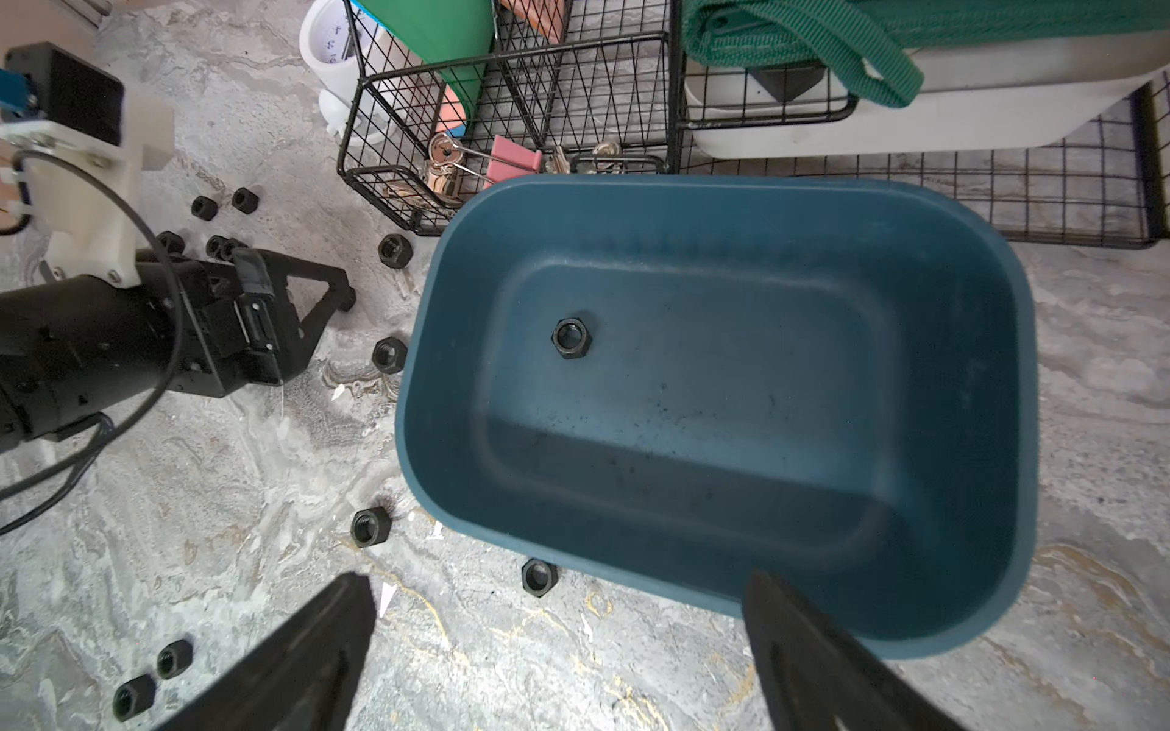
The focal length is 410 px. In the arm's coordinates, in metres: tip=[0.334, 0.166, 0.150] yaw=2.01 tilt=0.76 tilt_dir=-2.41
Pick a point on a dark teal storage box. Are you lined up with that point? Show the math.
Dark teal storage box: pixel (790, 420)
Going straight down, the gripper lands at: (630, 530)
Error right in the image ≈ 0.085 m
Error up in the image ≈ 0.053 m
Image right, in the arm's axes = (cos(yaw), sin(yaw)) = (cos(2.01), sin(2.01)) = (-0.425, 0.905)
Image up, in the arm's axes = (-sin(yaw), cos(yaw)) = (-0.905, -0.425)
Move = error right × image right + error up × image up = 0.085 × (-0.425, 0.905) + 0.053 × (-0.905, -0.425) = (-0.084, 0.054) m
Goal = tip + move = (0.334, 0.166) + (-0.084, 0.054) = (0.250, 0.220) m
Distance to move = √((-0.084)² + 0.054²) = 0.100 m
Lined up (within 0.02 m)? 0.100 ≥ 0.02, so no
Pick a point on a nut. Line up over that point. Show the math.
Nut: pixel (570, 336)
Going straight down, the gripper lands at: (630, 530)
Error right in the image ≈ -0.033 m
Error up in the image ≈ 0.104 m
Image right, in the arm's axes = (cos(yaw), sin(yaw)) = (cos(2.01), sin(2.01)) = (-0.425, 0.905)
Image up, in the arm's axes = (-sin(yaw), cos(yaw)) = (-0.905, -0.425)
Move = error right × image right + error up × image up = -0.033 × (-0.425, 0.905) + 0.104 × (-0.905, -0.425) = (-0.080, -0.074) m
Goal = tip + move = (0.334, 0.166) + (-0.080, -0.074) = (0.254, 0.092) m
Distance to move = √((-0.080)² + (-0.074)²) = 0.109 m
Lined up to begin with (within 0.02 m)? 0.109 ≥ 0.02, so no
